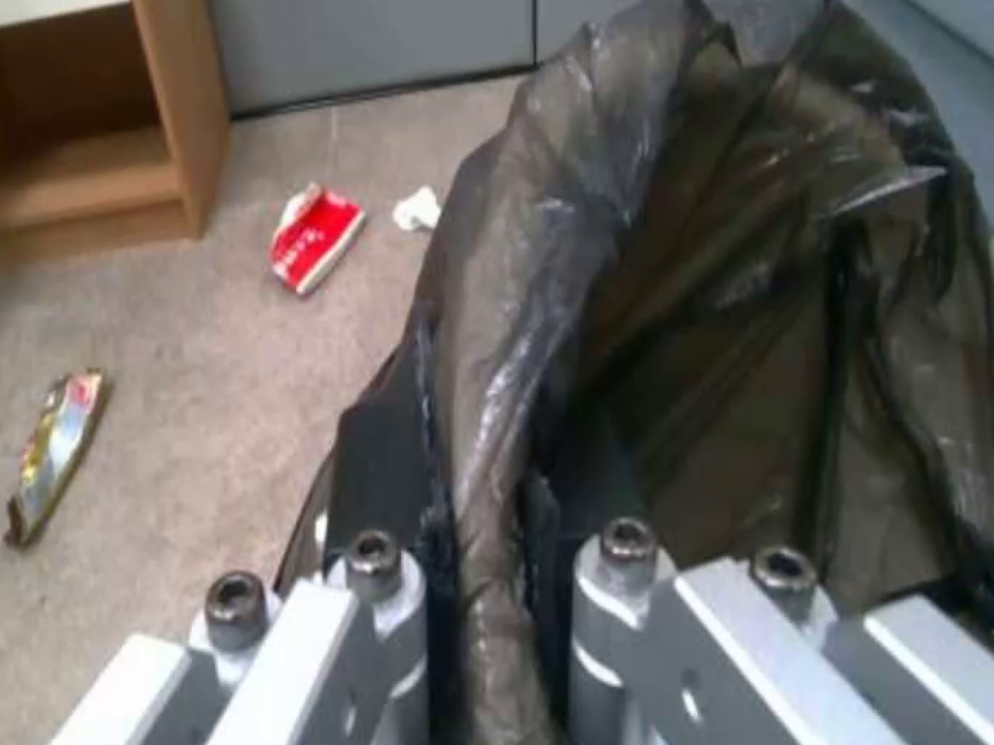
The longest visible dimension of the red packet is 14.8 cm.
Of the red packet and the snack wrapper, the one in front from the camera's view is the snack wrapper.
